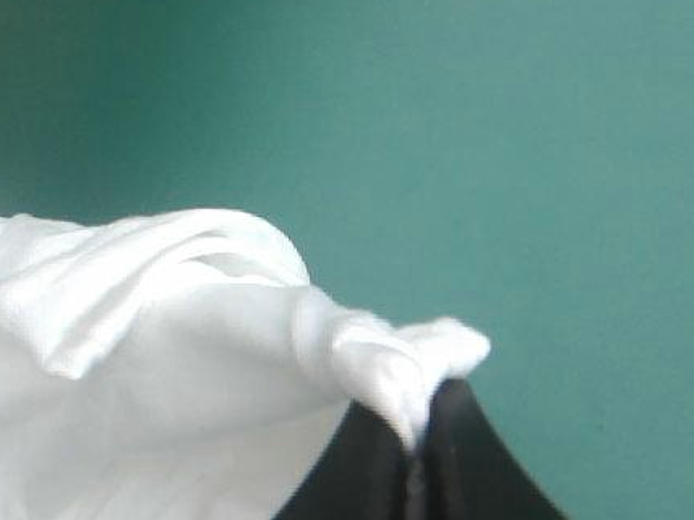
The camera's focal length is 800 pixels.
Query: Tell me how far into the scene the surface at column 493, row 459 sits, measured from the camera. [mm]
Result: 93 mm
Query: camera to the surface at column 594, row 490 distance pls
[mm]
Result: 280 mm
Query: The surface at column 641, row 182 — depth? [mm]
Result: 304 mm
